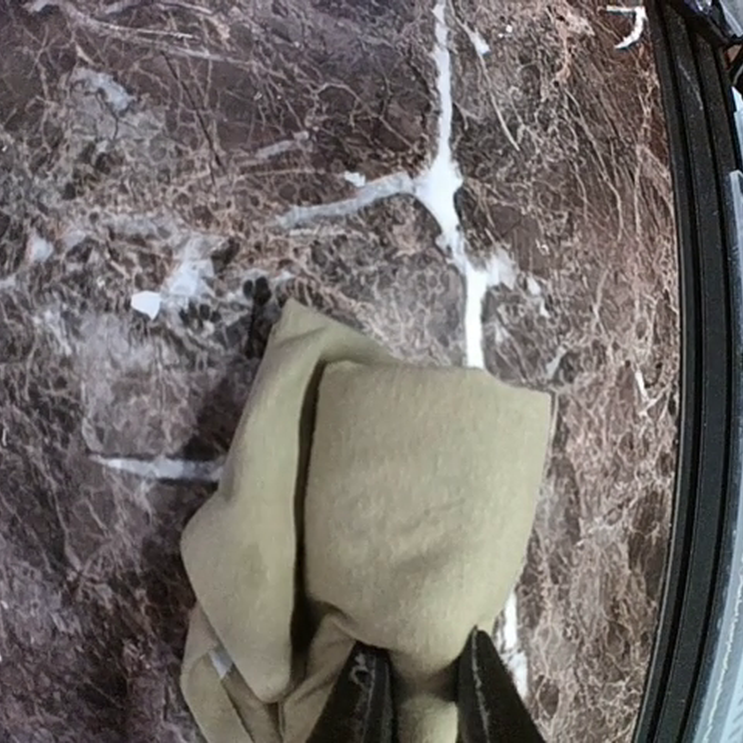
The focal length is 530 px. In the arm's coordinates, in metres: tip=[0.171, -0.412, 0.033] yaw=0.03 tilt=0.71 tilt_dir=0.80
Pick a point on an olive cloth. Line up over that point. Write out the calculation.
Olive cloth: pixel (367, 517)
Spot straight below the gripper: (370, 617)
Error right in the image ≈ -0.012 m
Error up in the image ≈ 0.030 m
Image right, in the arm's axes = (cos(yaw), sin(yaw)) = (cos(0.03), sin(0.03)) = (1.000, 0.030)
Image up, in the arm's axes = (-sin(yaw), cos(yaw)) = (-0.030, 1.000)
Move = error right · image right + error up · image up = -0.012 · (1.000, 0.030) + 0.030 · (-0.030, 1.000) = (-0.013, 0.030) m
New position = tip + move = (0.171, -0.412) + (-0.013, 0.030) = (0.158, -0.382) m
Length of the move = √((-0.013)² + 0.030²) = 0.033 m
Lined up already (within 0.02 m)? 0.033 ≥ 0.02, so no
